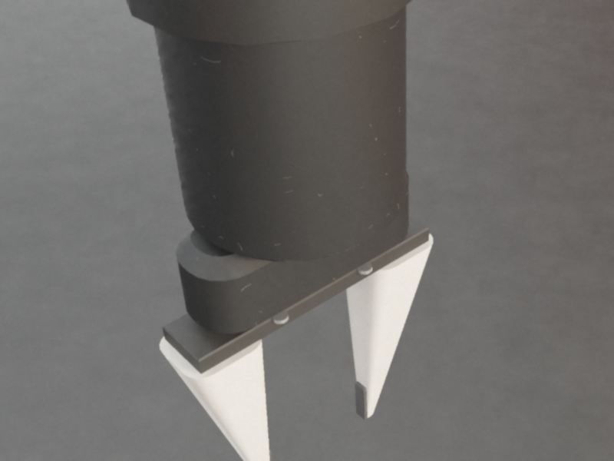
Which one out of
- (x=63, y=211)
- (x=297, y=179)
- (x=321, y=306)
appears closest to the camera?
(x=297, y=179)

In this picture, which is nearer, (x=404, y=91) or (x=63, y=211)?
(x=404, y=91)

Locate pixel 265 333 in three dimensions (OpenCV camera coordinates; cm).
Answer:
(-1.3, 3.1, 29.4)

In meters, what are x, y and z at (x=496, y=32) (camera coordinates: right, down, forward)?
(0.341, -0.356, 1.749)

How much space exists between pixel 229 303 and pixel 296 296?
2.4cm

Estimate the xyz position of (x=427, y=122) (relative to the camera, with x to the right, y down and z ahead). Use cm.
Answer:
(17.7, -15.8, 142.4)

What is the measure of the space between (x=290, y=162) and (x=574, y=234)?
96.7 centimetres

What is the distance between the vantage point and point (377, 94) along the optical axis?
0.798ft

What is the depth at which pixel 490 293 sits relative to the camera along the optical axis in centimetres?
105.0

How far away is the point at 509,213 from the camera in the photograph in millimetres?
1197

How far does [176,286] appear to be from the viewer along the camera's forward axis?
1062mm

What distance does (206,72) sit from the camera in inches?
9.19

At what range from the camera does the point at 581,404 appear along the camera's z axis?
898 mm

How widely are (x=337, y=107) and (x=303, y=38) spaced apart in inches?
1.00

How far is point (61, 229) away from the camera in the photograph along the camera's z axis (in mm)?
1167

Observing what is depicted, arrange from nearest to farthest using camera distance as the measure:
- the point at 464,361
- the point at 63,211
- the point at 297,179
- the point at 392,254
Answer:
the point at 297,179 < the point at 392,254 < the point at 464,361 < the point at 63,211

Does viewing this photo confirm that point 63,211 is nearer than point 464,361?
No

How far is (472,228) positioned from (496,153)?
210 millimetres

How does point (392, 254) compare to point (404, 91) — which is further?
point (392, 254)

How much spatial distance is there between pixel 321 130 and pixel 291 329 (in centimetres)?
76.8

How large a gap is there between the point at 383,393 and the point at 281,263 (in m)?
0.654

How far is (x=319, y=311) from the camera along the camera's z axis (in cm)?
102.3

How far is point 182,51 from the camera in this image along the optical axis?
235mm
